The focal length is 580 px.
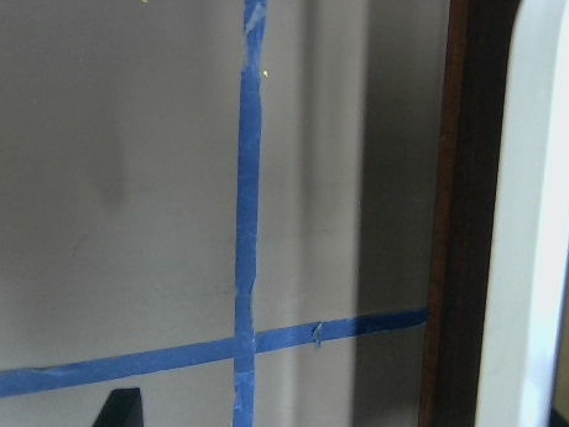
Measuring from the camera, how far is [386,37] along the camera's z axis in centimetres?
26.8

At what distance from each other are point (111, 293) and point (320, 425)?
0.14 metres

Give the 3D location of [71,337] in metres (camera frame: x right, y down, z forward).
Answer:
(-0.089, 0.051, 0.242)

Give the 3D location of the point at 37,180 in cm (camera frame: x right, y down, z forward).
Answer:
(-9.5, -1.3, 22.0)

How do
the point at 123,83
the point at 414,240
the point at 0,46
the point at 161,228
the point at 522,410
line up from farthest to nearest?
the point at 414,240 → the point at 161,228 → the point at 123,83 → the point at 0,46 → the point at 522,410

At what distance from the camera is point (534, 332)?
0.14 metres

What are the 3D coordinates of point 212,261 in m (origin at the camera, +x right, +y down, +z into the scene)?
(-0.032, 0.022, 0.260)

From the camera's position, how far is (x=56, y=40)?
0.689 feet

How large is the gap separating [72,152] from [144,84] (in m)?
0.04

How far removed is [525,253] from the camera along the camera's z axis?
0.465 ft

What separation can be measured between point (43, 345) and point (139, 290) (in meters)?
0.04

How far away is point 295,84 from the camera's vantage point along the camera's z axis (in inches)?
10.02

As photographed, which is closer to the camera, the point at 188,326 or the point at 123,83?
the point at 123,83

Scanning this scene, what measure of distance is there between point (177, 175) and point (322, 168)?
6.9 centimetres

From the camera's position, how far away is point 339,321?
0.980 feet

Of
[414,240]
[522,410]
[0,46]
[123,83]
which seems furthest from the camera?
[414,240]

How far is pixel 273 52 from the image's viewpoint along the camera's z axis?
0.25 m

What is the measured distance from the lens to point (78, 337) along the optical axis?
0.24m

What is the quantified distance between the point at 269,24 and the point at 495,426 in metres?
0.18

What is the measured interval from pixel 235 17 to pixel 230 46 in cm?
1.2

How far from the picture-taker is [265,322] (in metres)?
0.28

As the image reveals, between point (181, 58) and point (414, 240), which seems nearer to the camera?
point (181, 58)

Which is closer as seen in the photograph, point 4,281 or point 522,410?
point 522,410
